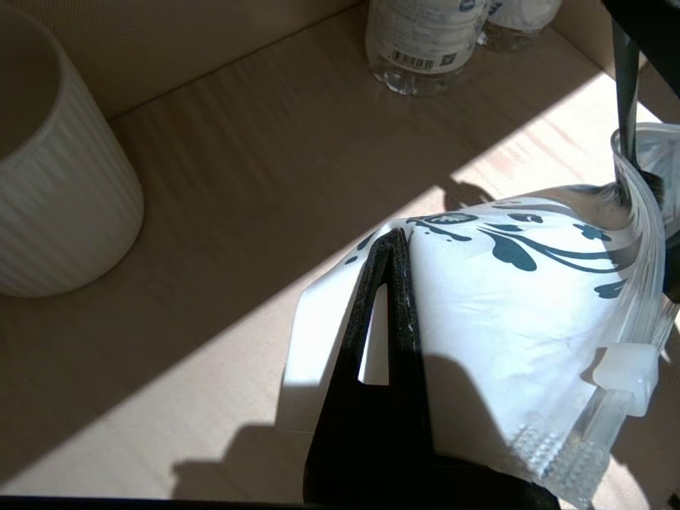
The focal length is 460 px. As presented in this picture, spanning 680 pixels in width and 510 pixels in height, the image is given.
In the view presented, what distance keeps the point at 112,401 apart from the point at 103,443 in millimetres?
18

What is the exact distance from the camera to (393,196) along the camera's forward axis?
0.273 metres

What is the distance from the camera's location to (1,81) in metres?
0.199

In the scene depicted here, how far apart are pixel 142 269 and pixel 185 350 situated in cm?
4.9

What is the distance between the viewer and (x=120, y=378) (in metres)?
0.221

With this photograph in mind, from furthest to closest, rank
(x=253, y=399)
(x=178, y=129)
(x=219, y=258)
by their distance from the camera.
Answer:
1. (x=178, y=129)
2. (x=219, y=258)
3. (x=253, y=399)

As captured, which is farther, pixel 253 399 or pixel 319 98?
pixel 319 98

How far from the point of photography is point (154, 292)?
238 mm

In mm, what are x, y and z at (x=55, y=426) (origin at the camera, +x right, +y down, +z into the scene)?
(-127, 76, 211)

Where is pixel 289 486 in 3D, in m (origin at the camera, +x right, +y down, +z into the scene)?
(-0.023, 0.105, 0.207)

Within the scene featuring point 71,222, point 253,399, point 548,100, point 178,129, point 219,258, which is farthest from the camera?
point 548,100

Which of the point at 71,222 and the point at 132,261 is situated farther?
the point at 132,261

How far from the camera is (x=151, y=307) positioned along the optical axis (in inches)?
9.26

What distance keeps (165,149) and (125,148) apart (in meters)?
0.022

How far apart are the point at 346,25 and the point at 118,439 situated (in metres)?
0.288

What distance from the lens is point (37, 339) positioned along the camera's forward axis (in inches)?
8.84

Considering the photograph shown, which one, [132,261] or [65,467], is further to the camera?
[132,261]

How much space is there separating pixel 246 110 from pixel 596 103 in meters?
0.240

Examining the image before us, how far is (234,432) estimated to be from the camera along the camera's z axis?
0.215 metres

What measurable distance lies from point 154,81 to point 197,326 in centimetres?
14.7

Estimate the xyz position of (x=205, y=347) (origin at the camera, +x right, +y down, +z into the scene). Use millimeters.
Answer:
(-66, 45, 230)

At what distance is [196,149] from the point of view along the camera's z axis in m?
0.274

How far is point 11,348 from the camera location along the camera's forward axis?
0.222m
